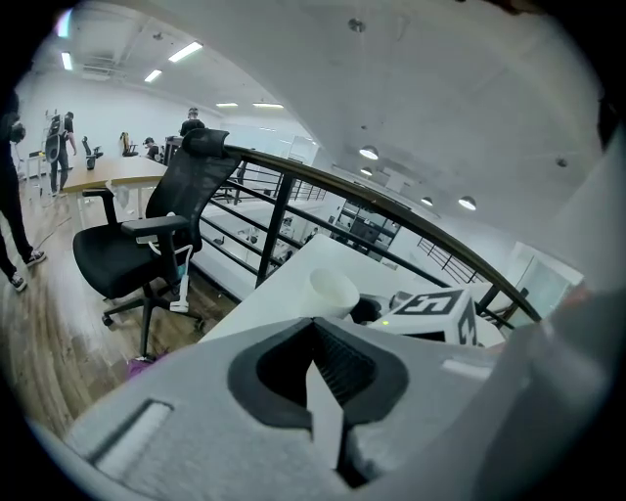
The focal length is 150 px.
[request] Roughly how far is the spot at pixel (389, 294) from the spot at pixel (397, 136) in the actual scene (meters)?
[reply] 4.931 m
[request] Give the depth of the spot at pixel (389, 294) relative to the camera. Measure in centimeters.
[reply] 39.7 cm
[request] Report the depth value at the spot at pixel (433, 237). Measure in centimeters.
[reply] 56.3 cm
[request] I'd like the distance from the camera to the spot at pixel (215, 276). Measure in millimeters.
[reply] 1023 mm
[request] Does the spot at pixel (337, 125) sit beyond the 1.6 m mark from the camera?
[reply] Yes
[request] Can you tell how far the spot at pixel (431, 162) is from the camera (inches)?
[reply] 144.4 in
